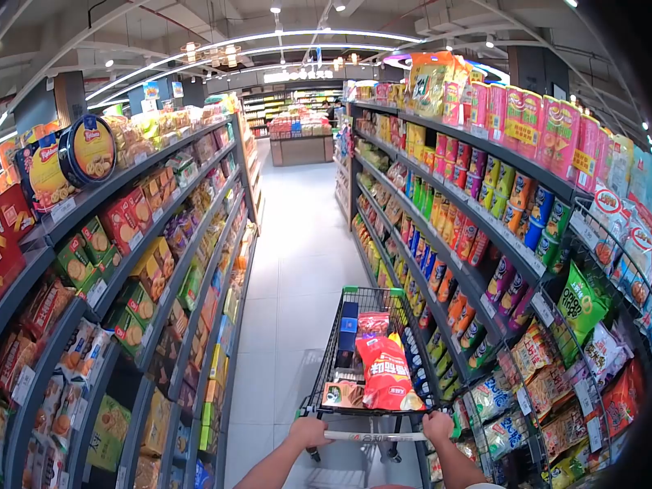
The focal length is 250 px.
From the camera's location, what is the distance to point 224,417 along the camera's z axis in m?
1.211

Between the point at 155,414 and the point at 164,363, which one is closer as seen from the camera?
the point at 155,414

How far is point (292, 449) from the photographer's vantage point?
457 millimetres

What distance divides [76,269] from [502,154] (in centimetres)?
132.4

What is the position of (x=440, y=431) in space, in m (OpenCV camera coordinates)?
(0.356, 0.518, 0.514)

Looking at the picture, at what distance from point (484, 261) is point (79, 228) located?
5.212 feet

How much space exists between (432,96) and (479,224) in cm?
66.5

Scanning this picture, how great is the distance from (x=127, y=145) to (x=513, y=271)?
153.9 centimetres

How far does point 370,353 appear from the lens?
39.96 inches

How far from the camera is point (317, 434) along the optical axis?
1.753 ft

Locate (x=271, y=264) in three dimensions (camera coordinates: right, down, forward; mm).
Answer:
(-572, 205, 2593)

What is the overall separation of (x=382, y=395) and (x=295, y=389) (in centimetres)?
93.1

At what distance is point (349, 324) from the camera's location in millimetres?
1143

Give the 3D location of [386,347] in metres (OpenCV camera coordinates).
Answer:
(0.280, 0.446, 1.017)

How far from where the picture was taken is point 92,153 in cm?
51.9

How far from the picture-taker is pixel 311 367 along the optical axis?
164.5 centimetres

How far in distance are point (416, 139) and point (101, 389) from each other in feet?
5.732

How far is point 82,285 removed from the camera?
1.458 ft

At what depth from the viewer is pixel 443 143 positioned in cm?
103.5
